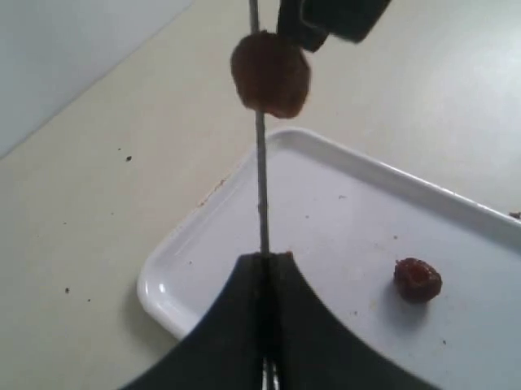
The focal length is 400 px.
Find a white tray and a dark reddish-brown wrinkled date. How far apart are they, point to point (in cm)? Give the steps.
White tray: pixel (350, 214), depth: about 30.2 cm
Dark reddish-brown wrinkled date: pixel (418, 282), depth: about 24.3 cm
Offset in the image plane: about 4.4 cm
Depth offset = 30.2 - 24.3 = 5.9 cm
Straight-line distance = sqrt(offset in the image plane^2 + depth offset^2) = sqrt(4.4^2 + 5.9^2) = 7.4 cm
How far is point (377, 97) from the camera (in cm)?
38.3
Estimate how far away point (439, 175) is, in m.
0.320
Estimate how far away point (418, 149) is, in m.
0.339
